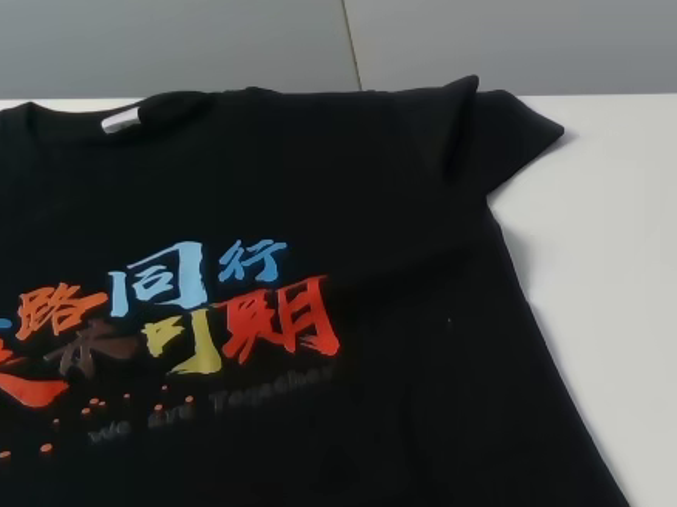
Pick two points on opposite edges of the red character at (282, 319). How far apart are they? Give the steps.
Physical size ≈ 5.5 cm
Opposite edges: (228, 325), (326, 315)
Size in the image = sqrt((326 - 228)^2 + (325 - 315)^2) = 99 px
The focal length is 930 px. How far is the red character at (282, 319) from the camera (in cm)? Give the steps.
Depth = focal length * physical size / size in the image = 930 * 5.5 / 99 = 51.7 cm
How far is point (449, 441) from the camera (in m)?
0.45
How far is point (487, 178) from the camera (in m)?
0.60
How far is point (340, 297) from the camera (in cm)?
53.0
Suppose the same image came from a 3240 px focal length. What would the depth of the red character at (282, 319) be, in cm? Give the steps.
Depth = focal length * physical size / size in the image = 3240 * 5.5 / 99 = 180.0 cm
